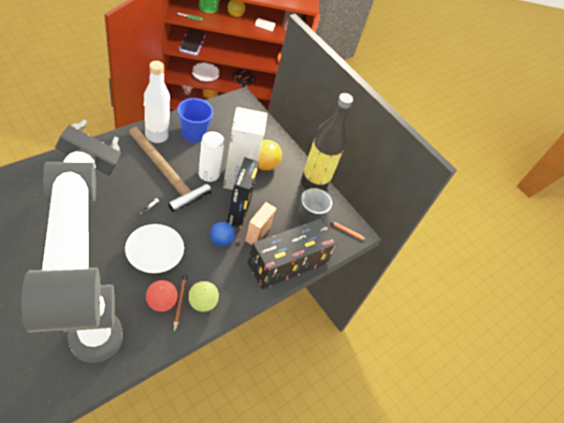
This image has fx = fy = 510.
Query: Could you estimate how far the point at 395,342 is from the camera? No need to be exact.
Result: 2.0 metres.
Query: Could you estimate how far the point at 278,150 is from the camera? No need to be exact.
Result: 1.4 metres.
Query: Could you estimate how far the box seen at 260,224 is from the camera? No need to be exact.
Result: 1.2 metres.
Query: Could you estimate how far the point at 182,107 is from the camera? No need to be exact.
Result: 1.4 metres.
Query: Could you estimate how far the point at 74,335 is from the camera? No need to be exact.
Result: 1.0 metres.
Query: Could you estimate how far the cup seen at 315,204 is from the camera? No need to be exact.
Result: 1.3 metres.
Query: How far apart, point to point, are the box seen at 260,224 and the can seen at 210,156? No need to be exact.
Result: 0.2 metres.
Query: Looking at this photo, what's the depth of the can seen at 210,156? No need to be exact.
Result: 1.2 metres.
